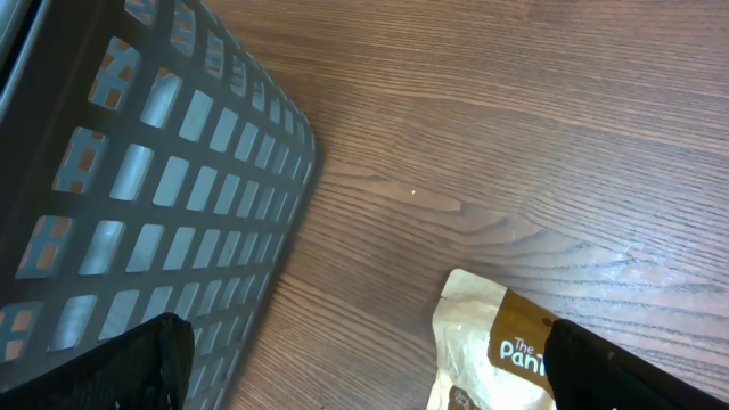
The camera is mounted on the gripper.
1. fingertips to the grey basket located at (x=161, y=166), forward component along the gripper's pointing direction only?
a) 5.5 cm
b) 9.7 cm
b
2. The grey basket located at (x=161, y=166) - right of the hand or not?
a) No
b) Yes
a
